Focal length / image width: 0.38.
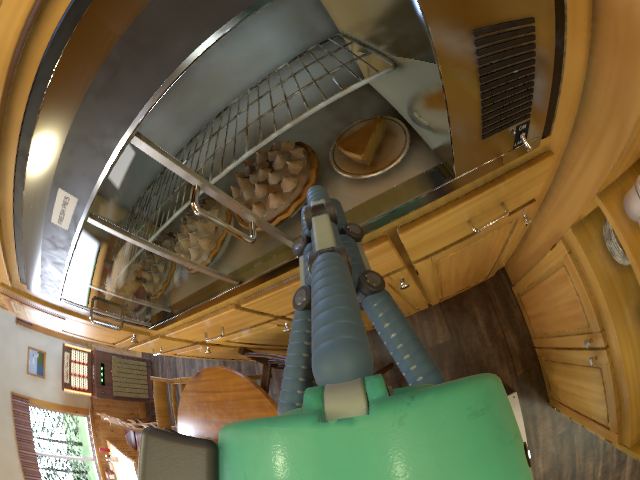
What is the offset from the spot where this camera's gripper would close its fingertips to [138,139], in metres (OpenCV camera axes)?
(-0.198, -0.088, 0.019)

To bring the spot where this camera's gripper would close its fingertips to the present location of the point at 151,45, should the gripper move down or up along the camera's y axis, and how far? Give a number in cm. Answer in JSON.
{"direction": "up", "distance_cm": 13.3}

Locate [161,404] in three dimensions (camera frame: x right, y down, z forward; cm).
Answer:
(-108.9, 113.0, 112.6)

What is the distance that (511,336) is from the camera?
39.60 inches

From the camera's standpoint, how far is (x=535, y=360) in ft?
2.829

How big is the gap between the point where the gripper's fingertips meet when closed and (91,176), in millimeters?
271

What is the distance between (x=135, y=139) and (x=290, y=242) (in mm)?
303

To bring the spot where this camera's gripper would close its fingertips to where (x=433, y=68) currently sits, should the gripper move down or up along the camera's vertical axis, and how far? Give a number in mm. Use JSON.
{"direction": "up", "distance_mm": 164}

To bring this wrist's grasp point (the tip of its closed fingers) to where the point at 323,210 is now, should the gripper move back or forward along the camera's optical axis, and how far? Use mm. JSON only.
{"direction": "back", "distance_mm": 40}

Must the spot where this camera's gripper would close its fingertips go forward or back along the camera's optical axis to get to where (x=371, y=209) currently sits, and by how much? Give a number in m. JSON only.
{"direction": "forward", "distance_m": 0.229}

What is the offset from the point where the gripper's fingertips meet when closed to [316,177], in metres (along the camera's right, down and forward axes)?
(-0.008, -0.100, 0.281)

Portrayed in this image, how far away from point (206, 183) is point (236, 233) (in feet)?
0.256

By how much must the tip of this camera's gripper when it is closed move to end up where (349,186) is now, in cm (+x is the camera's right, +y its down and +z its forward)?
(5.5, -8.0, 27.1)

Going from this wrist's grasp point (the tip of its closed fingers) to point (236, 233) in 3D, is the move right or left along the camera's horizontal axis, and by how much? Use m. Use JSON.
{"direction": "left", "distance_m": 0.113}

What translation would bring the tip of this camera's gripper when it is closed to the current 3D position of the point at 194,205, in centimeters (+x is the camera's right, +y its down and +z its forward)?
(-15.0, -2.0, 8.2)

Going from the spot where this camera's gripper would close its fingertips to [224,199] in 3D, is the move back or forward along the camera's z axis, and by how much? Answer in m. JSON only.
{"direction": "forward", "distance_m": 0.132}

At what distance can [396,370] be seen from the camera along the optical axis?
1281 mm

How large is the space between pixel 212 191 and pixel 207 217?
41mm

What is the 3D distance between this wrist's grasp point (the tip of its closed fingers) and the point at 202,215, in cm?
16.8

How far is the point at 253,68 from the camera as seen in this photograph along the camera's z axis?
1.566 ft
